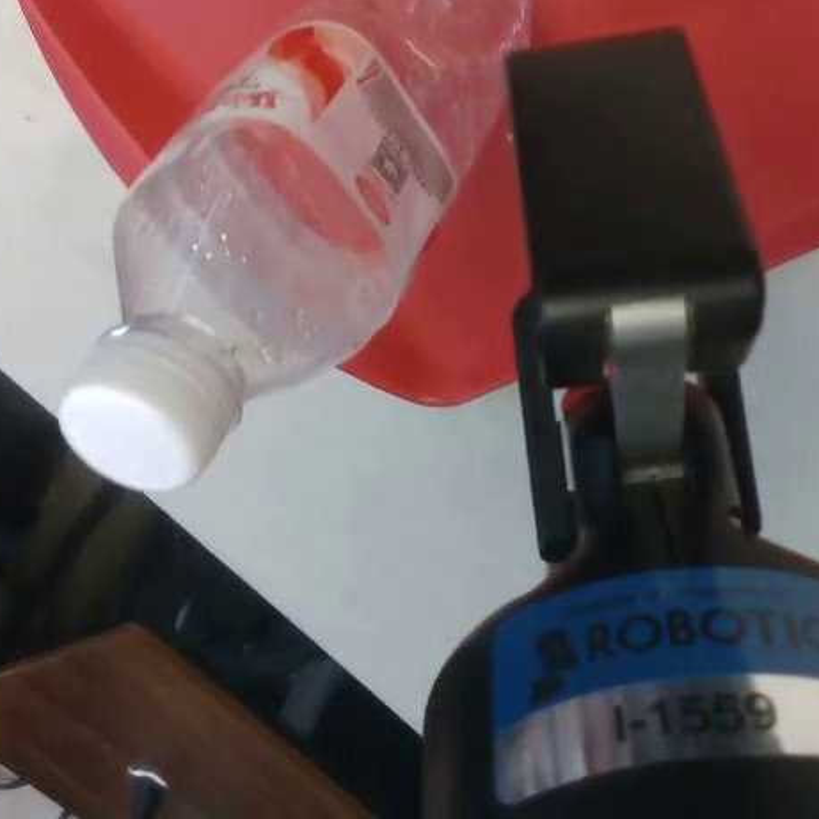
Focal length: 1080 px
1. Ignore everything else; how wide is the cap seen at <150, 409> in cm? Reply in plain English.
Edge to edge, the cap seen at <150, 409> spans 3.1cm.
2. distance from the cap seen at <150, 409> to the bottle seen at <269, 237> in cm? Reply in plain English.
The Euclidean distance from the cap seen at <150, 409> to the bottle seen at <269, 237> measures 5.0cm.
